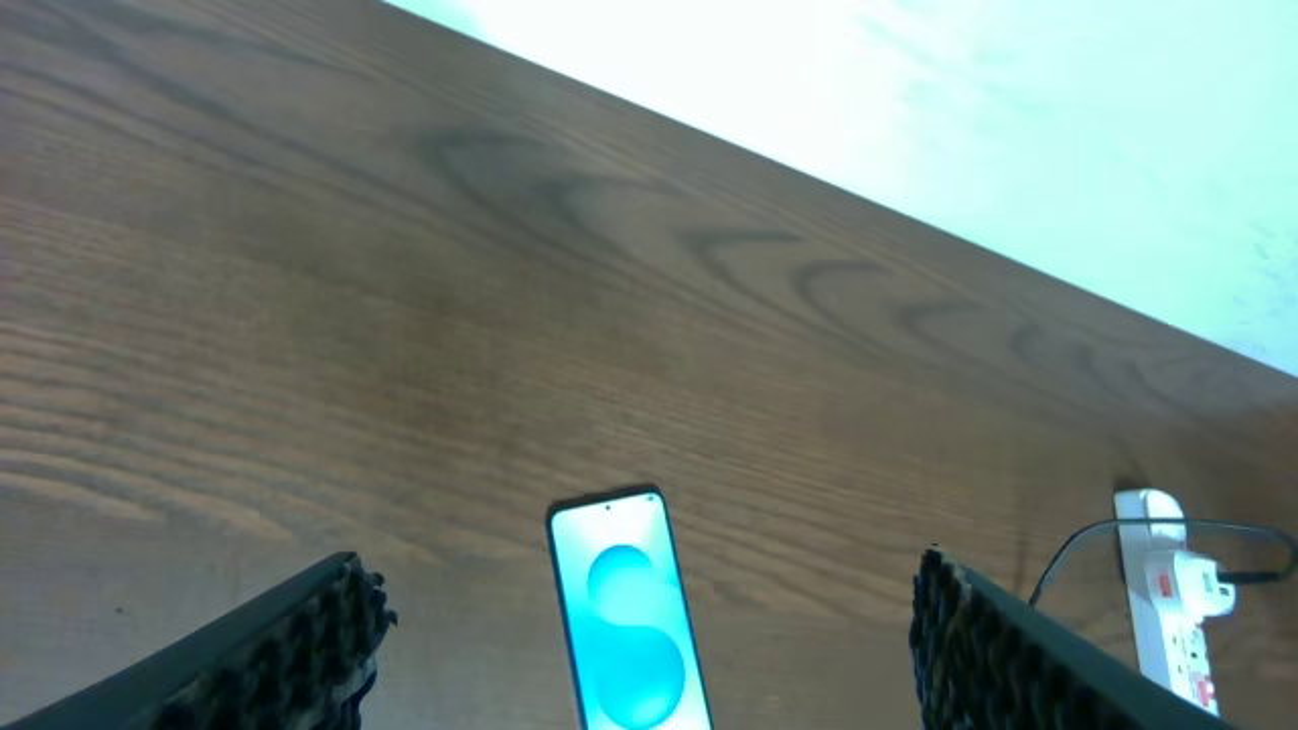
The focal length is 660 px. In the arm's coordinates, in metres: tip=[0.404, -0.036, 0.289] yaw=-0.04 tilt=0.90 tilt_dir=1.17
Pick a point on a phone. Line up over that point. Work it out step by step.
Phone: at (647, 580)
Where the gripper would land: (421, 610)
Gap right in the picture ≈ 0.125 m
Gap up in the picture ≈ 0.019 m
Picture right, in the arm's axes = (cos(yaw), sin(yaw)) = (cos(-0.04), sin(-0.04)) = (0.999, -0.040)
Picture up, in the arm's axes = (-sin(yaw), cos(yaw)) = (0.040, 0.999)
Move = gap right · picture right + gap up · picture up = 0.125 · (0.999, -0.040) + 0.019 · (0.040, 0.999) = (0.126, 0.014) m
Target = tip + move = (0.404, -0.036) + (0.126, 0.014) = (0.530, -0.022) m
Length of the move = √(0.126² + 0.014²) = 0.127 m
Lined up before moving (within 0.02 m)? 0.127 ≥ 0.02, so no
